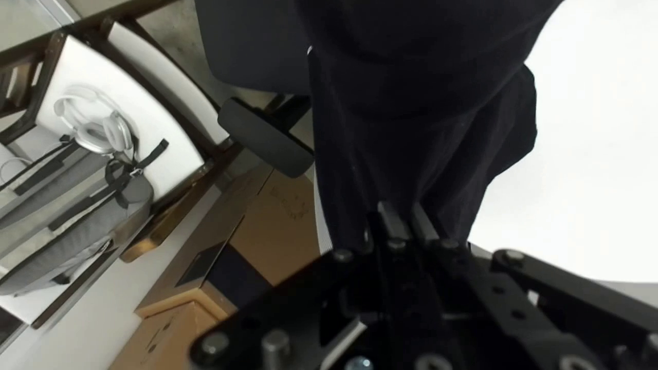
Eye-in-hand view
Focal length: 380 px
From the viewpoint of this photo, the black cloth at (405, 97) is 13.9 centimeters away.
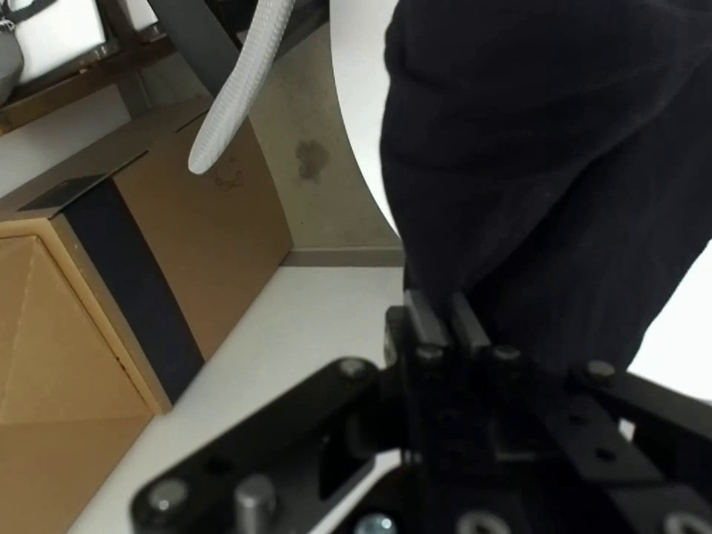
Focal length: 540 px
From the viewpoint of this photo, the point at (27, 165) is 131.3 centimeters away.
